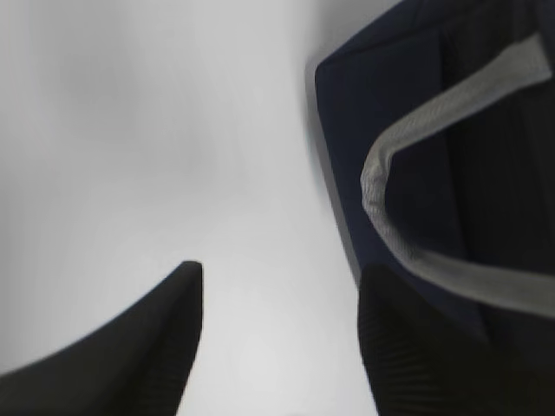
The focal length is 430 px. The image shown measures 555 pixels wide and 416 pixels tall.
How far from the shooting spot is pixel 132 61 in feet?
1.154

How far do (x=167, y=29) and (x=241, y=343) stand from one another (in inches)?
10.54

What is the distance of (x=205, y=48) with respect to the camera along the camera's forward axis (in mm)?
365

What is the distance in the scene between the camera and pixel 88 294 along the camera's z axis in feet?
1.086

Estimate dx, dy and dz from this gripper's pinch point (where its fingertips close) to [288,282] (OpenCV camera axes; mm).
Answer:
(7, 44, 242)

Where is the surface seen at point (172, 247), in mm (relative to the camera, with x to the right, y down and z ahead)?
(-85, 43, 346)

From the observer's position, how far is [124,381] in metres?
0.062

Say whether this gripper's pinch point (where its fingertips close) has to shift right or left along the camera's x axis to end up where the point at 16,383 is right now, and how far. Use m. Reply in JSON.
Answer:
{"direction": "left", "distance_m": 0.039}

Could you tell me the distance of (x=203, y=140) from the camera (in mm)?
358

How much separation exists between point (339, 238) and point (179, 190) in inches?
5.65

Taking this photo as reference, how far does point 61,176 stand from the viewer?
0.334 meters

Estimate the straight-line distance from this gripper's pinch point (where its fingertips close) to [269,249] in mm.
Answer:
242

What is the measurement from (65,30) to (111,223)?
158 millimetres

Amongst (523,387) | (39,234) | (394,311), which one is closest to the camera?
(523,387)

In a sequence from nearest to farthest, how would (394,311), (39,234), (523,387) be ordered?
(523,387) → (394,311) → (39,234)

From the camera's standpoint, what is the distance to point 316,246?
0.370 metres

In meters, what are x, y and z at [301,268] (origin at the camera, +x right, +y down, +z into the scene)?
(0.021, 0.064, 0.366)

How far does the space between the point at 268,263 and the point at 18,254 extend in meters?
0.191

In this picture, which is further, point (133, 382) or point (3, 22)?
point (3, 22)

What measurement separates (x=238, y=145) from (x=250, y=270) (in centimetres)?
10.7

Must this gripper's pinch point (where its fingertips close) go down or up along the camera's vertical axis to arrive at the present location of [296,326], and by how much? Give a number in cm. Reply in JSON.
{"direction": "down", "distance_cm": 8.0}

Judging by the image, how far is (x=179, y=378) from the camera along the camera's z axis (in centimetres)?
9.7

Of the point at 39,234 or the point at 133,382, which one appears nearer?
the point at 133,382

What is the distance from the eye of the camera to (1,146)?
0.327 m

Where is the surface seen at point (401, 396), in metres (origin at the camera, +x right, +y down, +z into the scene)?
(0.025, 0.041, 0.088)

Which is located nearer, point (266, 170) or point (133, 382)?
point (133, 382)

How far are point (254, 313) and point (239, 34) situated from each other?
23.9cm
